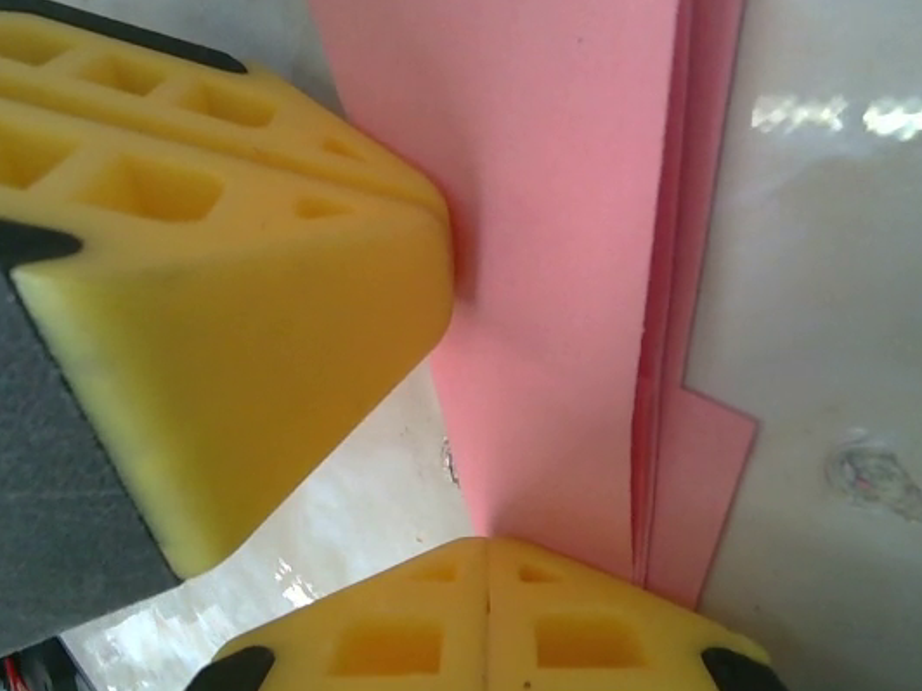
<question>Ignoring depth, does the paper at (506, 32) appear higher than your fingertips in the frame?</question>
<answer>Yes.</answer>
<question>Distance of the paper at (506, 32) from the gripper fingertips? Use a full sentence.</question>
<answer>The separation between the fingertips and the paper at (506, 32) measures 6.9 centimeters.</answer>
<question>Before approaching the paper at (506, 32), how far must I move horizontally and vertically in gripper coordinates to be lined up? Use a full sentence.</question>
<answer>In the gripper's frame, pointing the fingers straight at the paper at (506, 32) calls for a shift of 0.1 centimeters to the right and 6.8 centimeters up.</answer>
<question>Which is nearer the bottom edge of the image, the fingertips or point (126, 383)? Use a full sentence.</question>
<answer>The fingertips are closer to the bottom edge than point (126, 383).</answer>
